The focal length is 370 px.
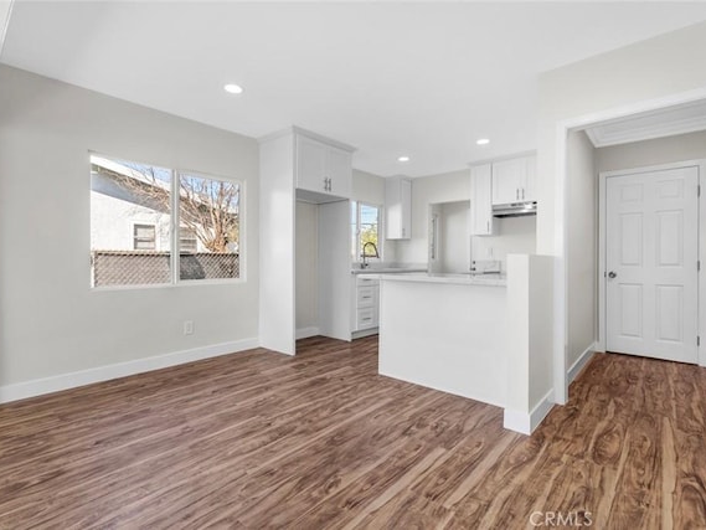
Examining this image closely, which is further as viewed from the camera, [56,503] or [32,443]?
[32,443]

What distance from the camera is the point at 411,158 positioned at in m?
5.37

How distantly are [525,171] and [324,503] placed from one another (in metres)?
4.93

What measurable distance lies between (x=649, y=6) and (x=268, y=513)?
11.0 feet

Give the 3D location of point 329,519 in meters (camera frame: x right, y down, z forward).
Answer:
(-0.10, 1.09, 1.57)

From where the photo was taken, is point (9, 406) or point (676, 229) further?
point (676, 229)

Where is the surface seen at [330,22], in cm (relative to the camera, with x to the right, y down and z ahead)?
(-14, -149, 227)

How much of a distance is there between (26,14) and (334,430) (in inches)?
126

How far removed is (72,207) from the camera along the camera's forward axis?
123 inches

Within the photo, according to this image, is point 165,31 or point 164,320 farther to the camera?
point 164,320

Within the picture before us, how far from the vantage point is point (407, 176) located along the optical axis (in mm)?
6540

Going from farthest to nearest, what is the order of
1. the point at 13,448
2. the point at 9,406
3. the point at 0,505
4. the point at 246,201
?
the point at 246,201, the point at 9,406, the point at 13,448, the point at 0,505

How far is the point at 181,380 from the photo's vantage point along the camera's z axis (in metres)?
3.33

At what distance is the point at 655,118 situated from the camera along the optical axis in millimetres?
3688

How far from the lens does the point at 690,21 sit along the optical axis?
230 cm

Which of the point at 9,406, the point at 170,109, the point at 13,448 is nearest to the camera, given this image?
the point at 13,448

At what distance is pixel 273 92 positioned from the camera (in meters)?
3.23

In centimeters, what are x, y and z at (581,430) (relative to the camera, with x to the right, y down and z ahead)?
(149, 108, 244)

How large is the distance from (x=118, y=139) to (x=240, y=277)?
6.11ft

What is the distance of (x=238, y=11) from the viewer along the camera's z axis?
217cm

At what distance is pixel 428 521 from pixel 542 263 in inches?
73.7

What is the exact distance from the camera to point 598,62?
8.73 feet

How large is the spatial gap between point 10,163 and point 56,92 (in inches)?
27.8
